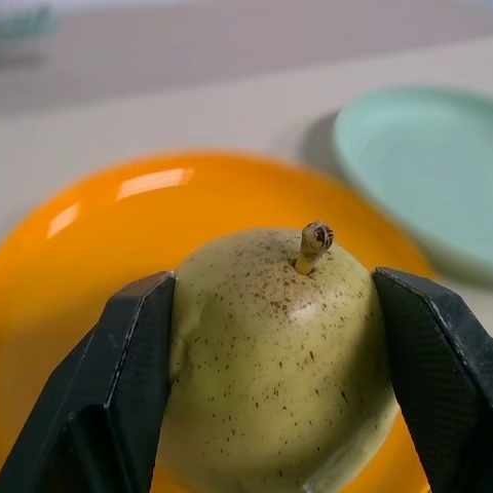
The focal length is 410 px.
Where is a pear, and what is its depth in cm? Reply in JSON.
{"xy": [281, 406], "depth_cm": 8.0}
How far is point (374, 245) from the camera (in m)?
0.209
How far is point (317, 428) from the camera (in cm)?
8.1
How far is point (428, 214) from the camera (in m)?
0.245
